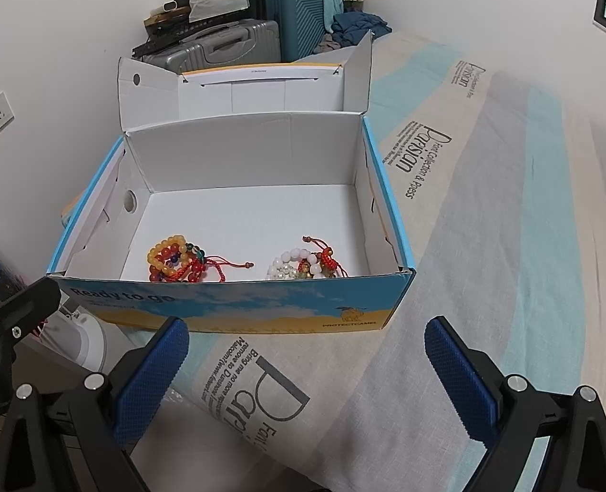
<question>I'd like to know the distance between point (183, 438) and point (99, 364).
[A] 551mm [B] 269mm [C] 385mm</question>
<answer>[C]</answer>
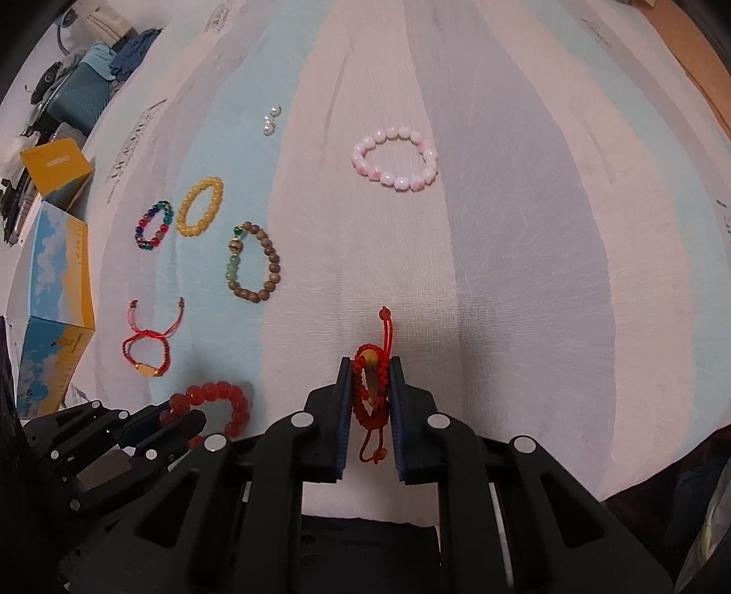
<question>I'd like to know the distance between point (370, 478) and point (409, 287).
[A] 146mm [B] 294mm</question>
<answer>[A]</answer>
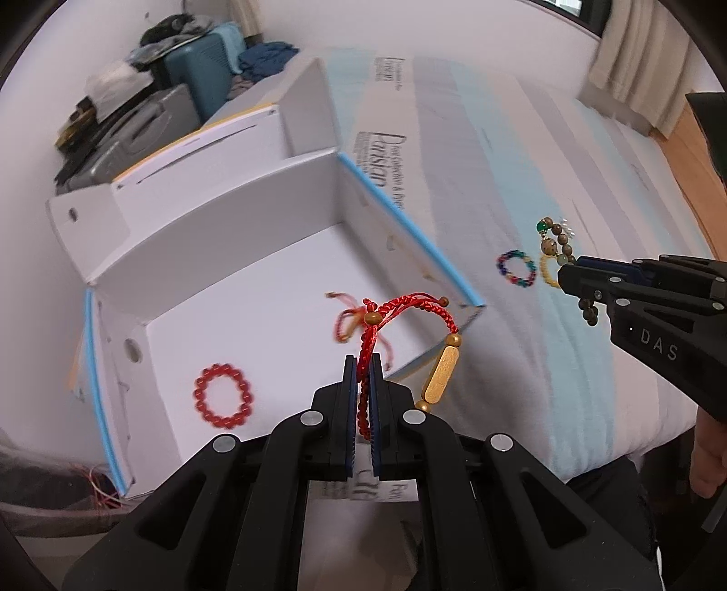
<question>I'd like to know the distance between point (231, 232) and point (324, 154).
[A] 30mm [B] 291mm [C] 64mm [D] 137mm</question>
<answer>[D]</answer>
